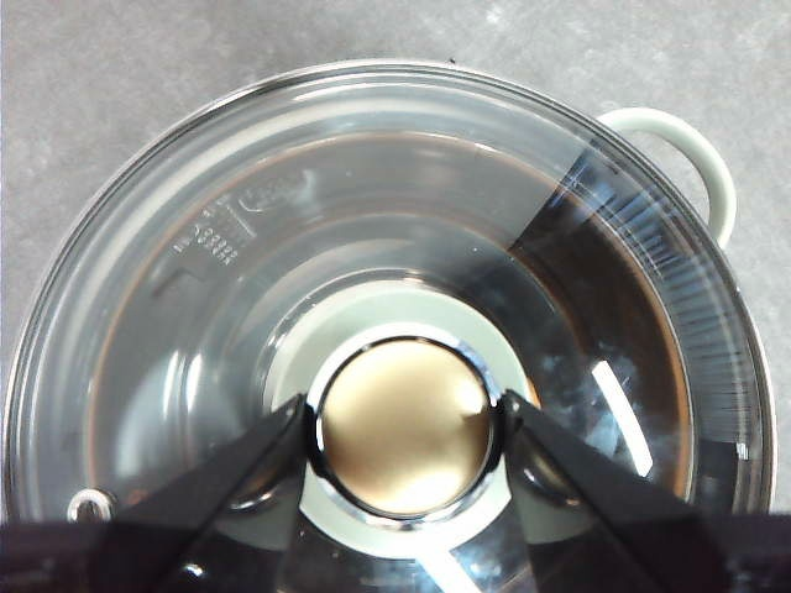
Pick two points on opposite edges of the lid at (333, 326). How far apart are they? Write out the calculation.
True span: about 23.3 cm
Edge pixels: (27, 326), (750, 326)
Apparent span = 750 - 27 = 723 px
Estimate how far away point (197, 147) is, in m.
0.19
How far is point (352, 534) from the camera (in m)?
0.18
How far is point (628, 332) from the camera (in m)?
0.21
